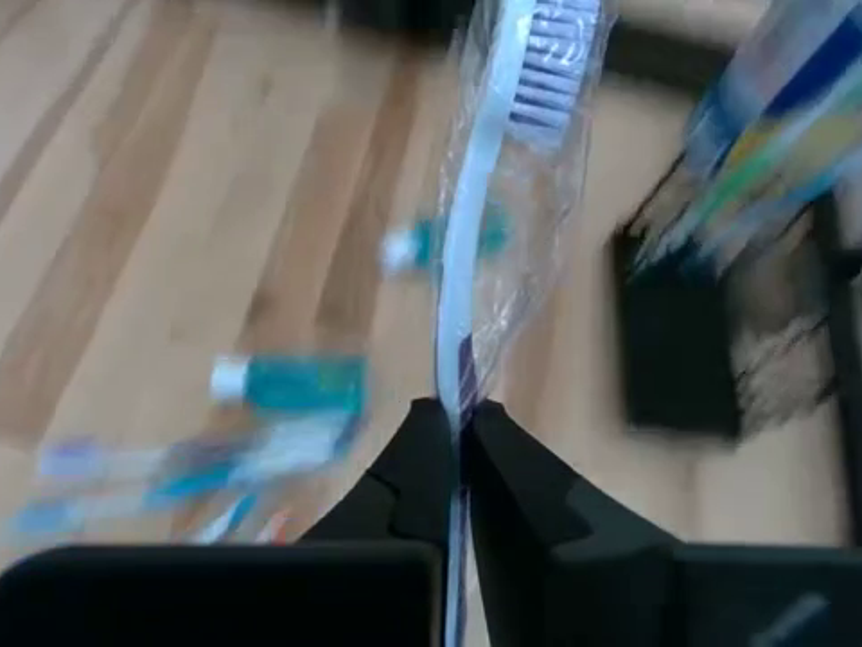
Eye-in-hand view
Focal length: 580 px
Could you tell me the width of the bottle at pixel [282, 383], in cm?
My estimate is 3.4 centimeters.

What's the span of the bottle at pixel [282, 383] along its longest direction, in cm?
It's 9.6 centimeters long.

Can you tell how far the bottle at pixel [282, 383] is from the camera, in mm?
Maybe 351 millimeters.

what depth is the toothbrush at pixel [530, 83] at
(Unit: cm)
Around 10.8 centimeters.

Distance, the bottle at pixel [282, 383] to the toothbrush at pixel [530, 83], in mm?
Straight line: 273 millimeters.

